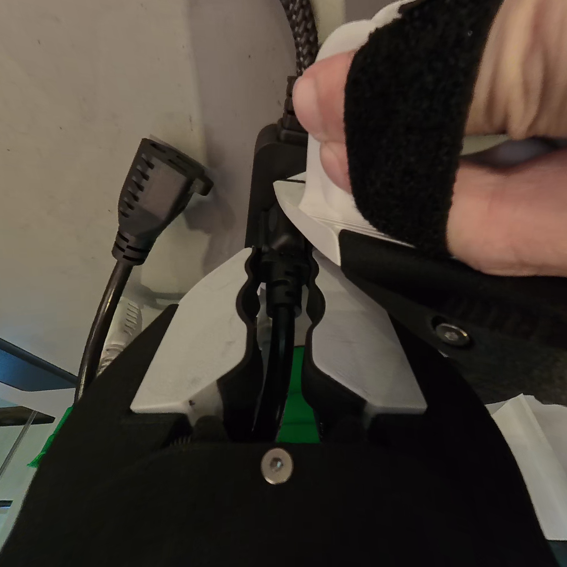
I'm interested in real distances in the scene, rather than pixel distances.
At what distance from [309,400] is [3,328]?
0.34 m

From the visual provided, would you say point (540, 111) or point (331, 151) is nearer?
point (540, 111)

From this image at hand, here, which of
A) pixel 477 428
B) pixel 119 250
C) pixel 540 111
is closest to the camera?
pixel 540 111

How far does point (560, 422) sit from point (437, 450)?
295.8 centimetres

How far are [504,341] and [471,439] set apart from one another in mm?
24

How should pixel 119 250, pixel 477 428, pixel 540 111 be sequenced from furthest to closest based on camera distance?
pixel 119 250
pixel 477 428
pixel 540 111

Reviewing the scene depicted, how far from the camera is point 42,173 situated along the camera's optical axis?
0.15 meters

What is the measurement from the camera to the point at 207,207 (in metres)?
0.17

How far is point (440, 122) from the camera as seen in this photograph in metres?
0.04

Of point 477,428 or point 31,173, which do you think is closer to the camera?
point 477,428

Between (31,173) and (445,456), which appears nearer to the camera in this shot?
(445,456)

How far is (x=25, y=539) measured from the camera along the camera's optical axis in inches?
1.83

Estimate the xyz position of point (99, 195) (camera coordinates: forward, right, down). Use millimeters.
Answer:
(159, -107, -52)

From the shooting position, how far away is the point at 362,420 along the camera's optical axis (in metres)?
0.07

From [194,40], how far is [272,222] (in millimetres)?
77

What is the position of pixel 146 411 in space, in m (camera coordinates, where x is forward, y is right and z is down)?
(0.064, -0.031, 0.029)

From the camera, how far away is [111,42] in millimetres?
106

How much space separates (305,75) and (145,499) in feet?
0.29

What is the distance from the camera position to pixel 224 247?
0.622ft

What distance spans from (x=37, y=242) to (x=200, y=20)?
0.18 meters

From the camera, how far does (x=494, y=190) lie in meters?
0.05

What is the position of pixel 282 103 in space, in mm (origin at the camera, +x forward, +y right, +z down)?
(122, 0, -82)

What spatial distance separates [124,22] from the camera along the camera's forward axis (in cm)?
10.2
